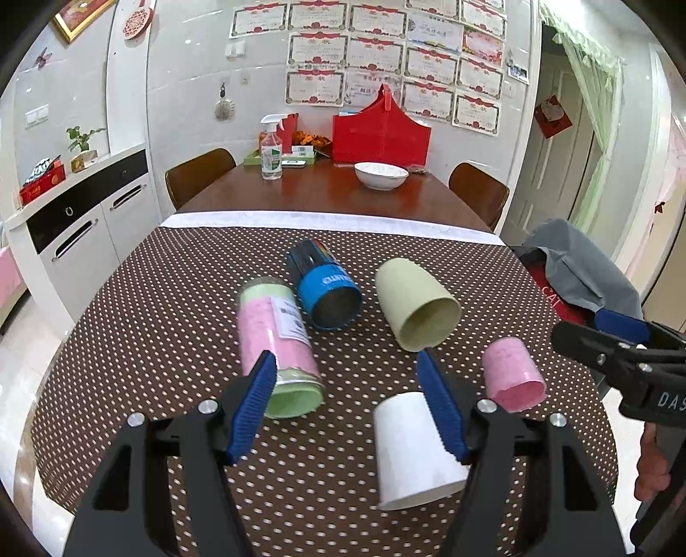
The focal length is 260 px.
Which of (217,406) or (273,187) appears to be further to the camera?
(273,187)

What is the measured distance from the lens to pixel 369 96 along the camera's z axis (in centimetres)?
99.6

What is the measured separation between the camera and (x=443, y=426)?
0.08 meters

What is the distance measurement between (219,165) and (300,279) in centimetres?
86.8

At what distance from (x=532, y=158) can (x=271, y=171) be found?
7.349ft

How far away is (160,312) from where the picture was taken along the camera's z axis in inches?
11.74

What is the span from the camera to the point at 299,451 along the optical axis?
0.20 meters

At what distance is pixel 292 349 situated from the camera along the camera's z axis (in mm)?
211

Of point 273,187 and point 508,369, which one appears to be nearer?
point 508,369

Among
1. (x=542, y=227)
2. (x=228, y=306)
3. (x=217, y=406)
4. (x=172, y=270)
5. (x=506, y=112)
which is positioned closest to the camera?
(x=217, y=406)

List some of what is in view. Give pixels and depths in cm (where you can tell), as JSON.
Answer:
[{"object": "small pink cup", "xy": [512, 375], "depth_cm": 20.9}, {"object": "blue cup", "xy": [328, 289], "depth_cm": 27.4}, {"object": "pale green cup", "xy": [418, 306]}, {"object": "white bowl", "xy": [380, 175]}, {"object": "white cup", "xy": [414, 452], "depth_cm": 15.2}, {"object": "red holder", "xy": [380, 135], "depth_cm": 94.5}]

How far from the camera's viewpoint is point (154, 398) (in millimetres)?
208

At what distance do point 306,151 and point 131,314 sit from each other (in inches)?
38.42

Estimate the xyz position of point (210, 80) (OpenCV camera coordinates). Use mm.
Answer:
(-661, -1015, 870)

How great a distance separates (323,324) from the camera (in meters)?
0.30

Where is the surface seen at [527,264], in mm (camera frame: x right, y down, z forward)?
(532, -65, 635)

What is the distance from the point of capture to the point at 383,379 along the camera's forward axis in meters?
0.26

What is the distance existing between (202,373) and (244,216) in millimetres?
386
